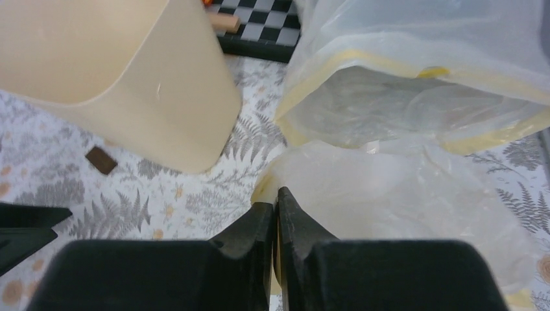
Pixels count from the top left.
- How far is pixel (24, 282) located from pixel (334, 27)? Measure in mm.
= 623
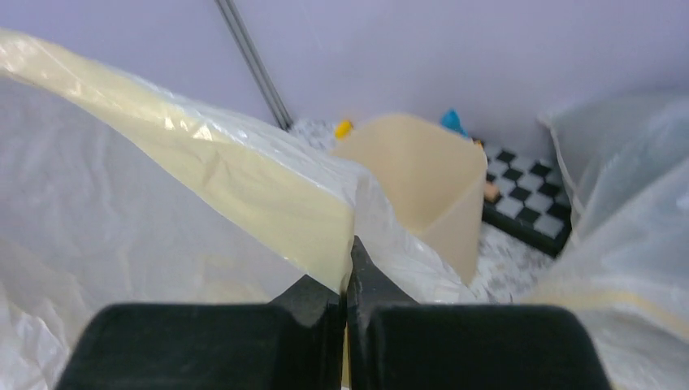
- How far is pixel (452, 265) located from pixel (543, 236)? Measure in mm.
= 209
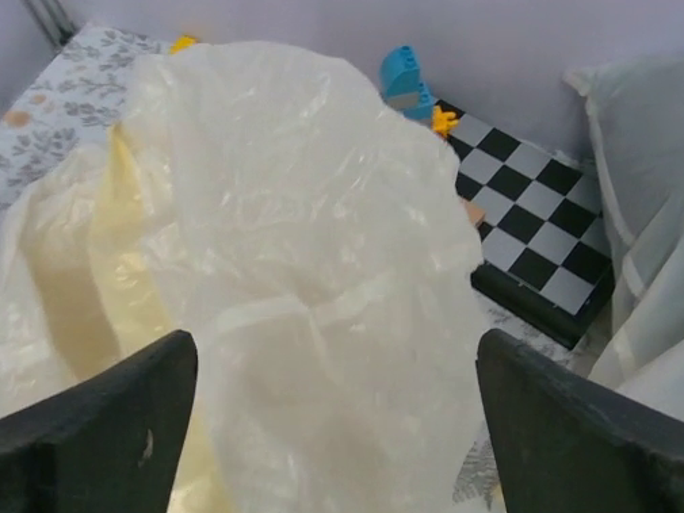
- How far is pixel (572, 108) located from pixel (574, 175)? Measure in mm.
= 69
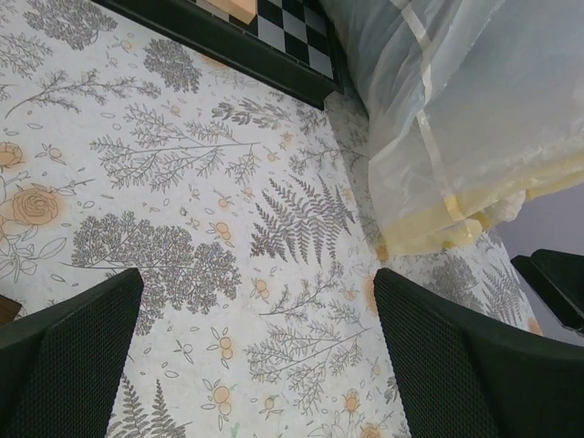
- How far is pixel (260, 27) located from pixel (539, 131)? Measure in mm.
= 285
